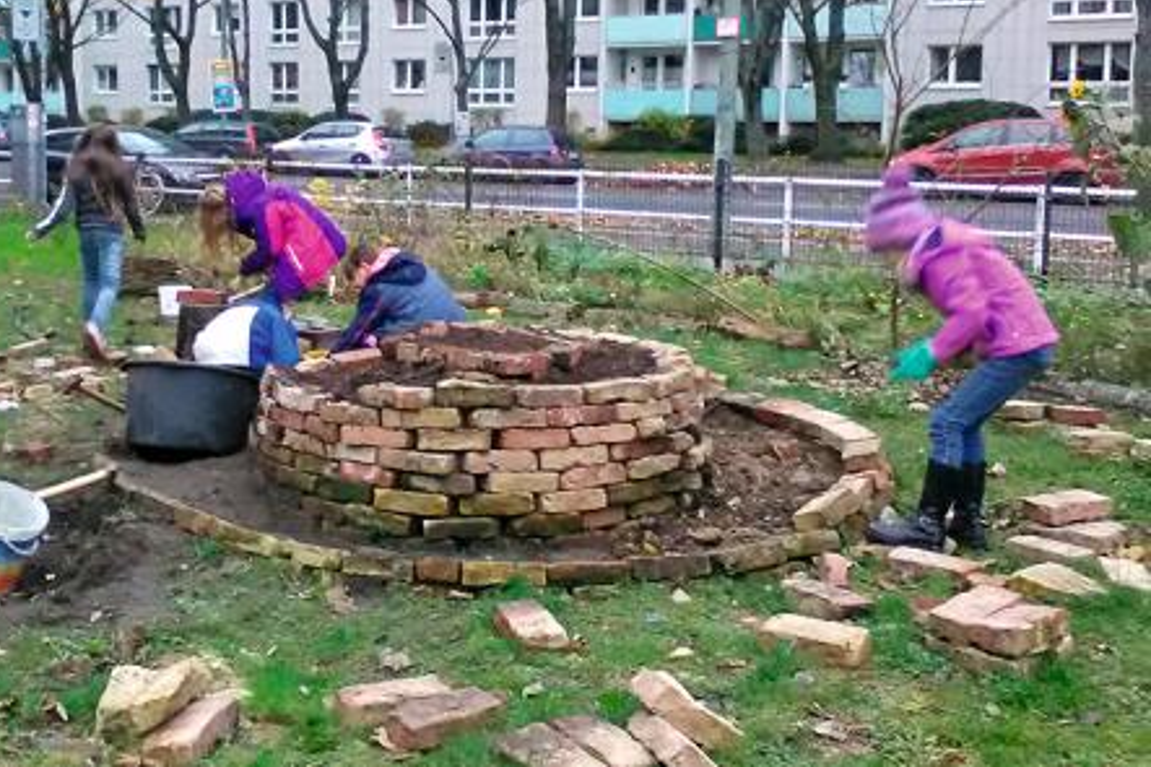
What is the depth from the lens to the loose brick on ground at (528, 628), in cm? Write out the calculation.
Opposite edges: (496, 607), (572, 646)
True size across the view: about 28.7 cm
Size in the image = sqrt((572 - 496)^2 + (646 - 607)^2) = 85 px
Focal length: about 1370 px
Depth = focal length * true size / size in the image = 1370 * 28.7 / 85 = 462.6 cm
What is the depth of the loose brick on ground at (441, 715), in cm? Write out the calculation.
Opposite edges: (380, 735), (503, 704)
True size across the view: about 36.1 cm
Size in the image = sqrt((503 - 380)^2 + (735 - 704)^2) = 127 px
Depth = focal length * true size / size in the image = 1370 * 36.1 / 127 = 389.4 cm
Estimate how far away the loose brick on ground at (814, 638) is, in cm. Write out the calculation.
Opposite edges: (757, 628), (871, 651)
True size across the view: about 38.1 cm
Size in the image = sqrt((871 - 757)^2 + (651 - 628)^2) = 116 px
Depth = focal length * true size / size in the image = 1370 * 38.1 / 116 = 450.0 cm
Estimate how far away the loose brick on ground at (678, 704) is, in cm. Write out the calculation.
Opposite edges: (634, 673), (730, 746)
True size across the view: about 34.1 cm
Size in the image = sqrt((730 - 634)^2 + (746 - 673)^2) = 121 px
Depth = focal length * true size / size in the image = 1370 * 34.1 / 121 = 386.1 cm
